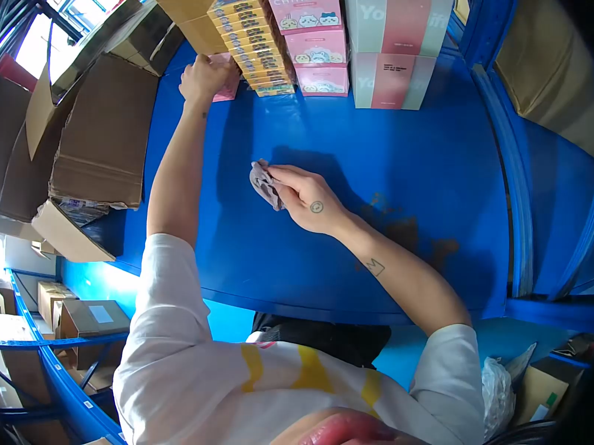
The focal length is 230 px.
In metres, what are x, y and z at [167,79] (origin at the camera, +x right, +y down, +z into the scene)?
(-0.398, -0.445, 0.524)

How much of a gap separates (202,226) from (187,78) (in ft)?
0.92

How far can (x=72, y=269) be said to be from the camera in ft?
5.17

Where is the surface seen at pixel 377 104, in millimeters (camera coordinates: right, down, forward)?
(150, -208, 353)

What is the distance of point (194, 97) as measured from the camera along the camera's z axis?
303 millimetres

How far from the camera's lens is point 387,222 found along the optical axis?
0.34 meters

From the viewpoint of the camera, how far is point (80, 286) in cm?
155.6

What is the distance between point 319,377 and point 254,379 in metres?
0.13

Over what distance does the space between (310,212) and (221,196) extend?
18.9 cm

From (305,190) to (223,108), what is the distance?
0.30 meters

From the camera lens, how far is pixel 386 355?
0.53m

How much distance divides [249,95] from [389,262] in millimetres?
420

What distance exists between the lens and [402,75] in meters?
0.27

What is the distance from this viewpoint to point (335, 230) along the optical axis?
298 millimetres

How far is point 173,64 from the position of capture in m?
0.54

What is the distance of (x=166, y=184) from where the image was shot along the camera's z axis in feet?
0.82

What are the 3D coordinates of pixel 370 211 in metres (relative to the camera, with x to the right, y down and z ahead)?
(0.115, -0.016, 0.347)
